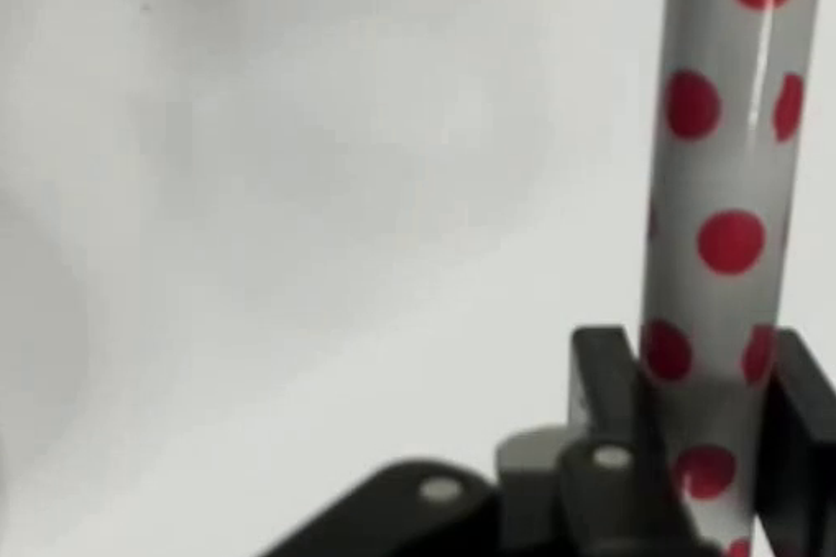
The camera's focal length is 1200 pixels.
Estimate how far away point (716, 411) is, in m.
0.147
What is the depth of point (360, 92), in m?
0.349
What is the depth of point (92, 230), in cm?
35.4
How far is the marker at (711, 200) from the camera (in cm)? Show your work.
Actual size ~ 1.6 cm
Edges: (651, 195), (792, 207)
Size in pixels = sqrt((792 - 651)**2 + (207 - 195)**2) = 142 px
Depth = focal length * actual size / size in pixels = 1200 * 1.6 / 142 = 13.5 cm
